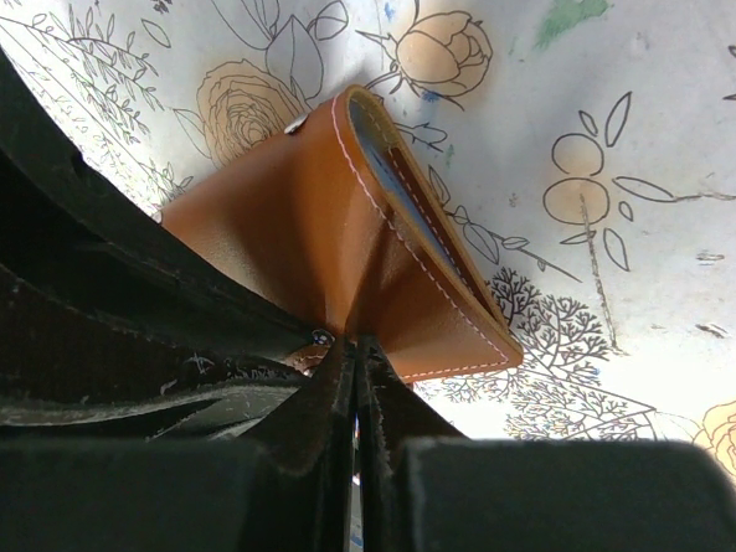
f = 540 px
<question>Where along the depth axis is the spot at (279, 414), counting from the camera?</question>
<answer>Somewhere near 9.0 centimeters.</answer>
<question>Report the depth value at the spot at (343, 189).</question>
<answer>I'd say 11.6 centimeters.</answer>
<question>What depth would a depth sensor at the camera report for the spot at (734, 241)?</question>
<answer>9.8 centimeters.</answer>
<question>distance from camera to the spot at (634, 432)?</question>
<answer>Roughly 13.9 centimeters from the viewpoint.</answer>
